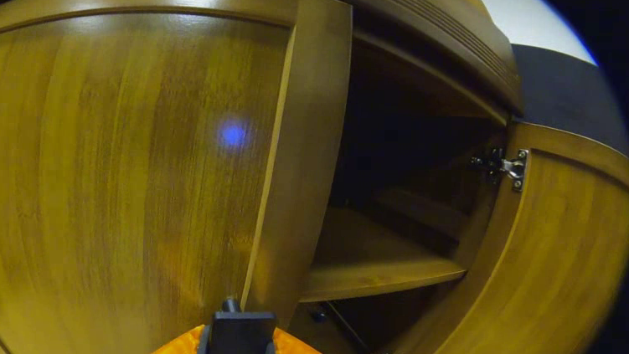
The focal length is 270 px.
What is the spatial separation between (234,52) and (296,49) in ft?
0.106

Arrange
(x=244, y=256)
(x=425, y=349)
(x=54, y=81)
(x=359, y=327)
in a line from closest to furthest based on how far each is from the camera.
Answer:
1. (x=54, y=81)
2. (x=244, y=256)
3. (x=425, y=349)
4. (x=359, y=327)

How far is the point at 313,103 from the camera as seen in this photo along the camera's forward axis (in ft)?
0.452

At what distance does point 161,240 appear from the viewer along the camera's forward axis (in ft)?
0.383

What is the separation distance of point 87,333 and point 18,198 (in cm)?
11.6

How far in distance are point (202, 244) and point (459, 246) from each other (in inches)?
12.91

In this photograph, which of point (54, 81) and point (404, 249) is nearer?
point (54, 81)

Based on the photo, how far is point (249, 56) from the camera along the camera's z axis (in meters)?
0.119

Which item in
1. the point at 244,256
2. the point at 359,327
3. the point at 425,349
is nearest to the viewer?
the point at 244,256

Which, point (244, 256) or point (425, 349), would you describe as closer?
point (244, 256)

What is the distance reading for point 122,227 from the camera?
0.348 ft

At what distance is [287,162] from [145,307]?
0.129 m

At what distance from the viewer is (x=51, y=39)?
2.67 inches

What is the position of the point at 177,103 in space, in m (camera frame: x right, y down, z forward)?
(-0.060, -0.041, 0.108)

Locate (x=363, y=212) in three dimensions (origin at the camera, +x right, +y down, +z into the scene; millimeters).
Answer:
(96, 72, 501)

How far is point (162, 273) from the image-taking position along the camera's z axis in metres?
0.120

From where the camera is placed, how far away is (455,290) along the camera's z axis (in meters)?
0.303

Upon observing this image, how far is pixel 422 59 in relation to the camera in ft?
0.594

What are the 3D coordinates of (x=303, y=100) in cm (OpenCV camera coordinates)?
(-0.4, -4.5, 13.5)

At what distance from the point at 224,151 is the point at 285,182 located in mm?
37

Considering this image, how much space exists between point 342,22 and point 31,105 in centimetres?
17.8

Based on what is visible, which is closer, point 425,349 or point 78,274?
point 78,274

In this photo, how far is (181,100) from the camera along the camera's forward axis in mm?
109
